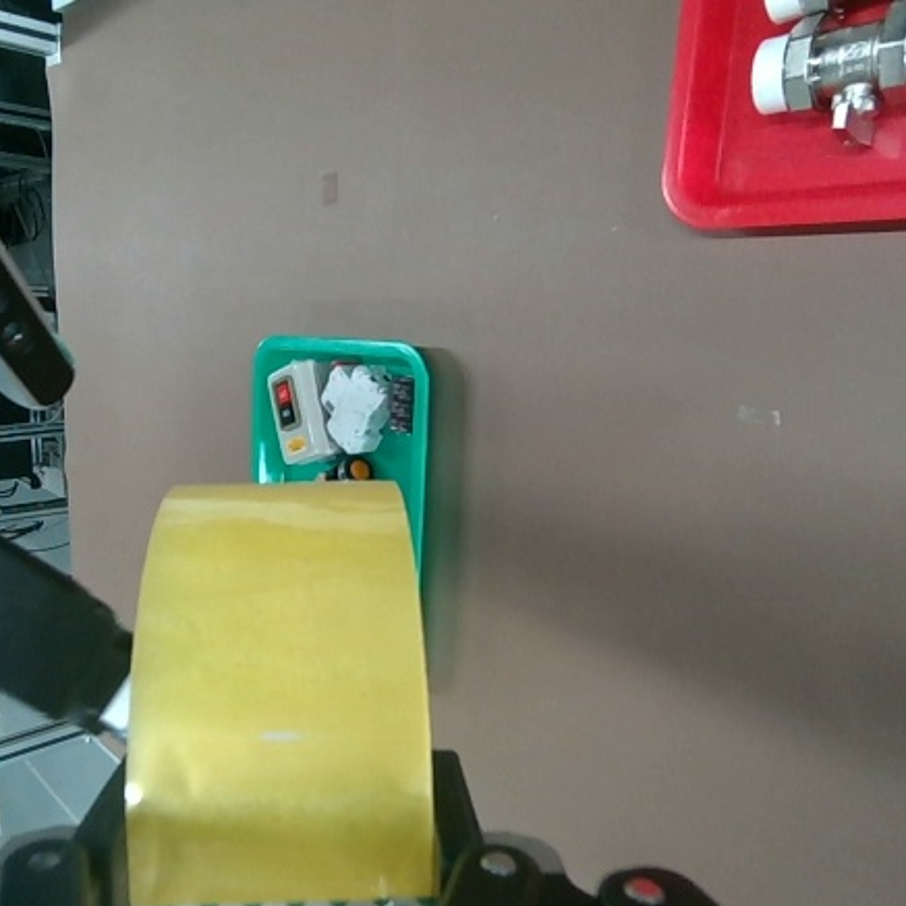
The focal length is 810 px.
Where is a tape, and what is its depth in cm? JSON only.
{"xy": [278, 793], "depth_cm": 13.2}
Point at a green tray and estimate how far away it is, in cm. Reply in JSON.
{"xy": [399, 461], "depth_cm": 77.1}
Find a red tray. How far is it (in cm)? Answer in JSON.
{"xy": [741, 166], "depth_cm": 50.9}
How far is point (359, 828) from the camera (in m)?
0.132
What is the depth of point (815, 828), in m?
0.538
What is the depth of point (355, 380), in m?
0.766
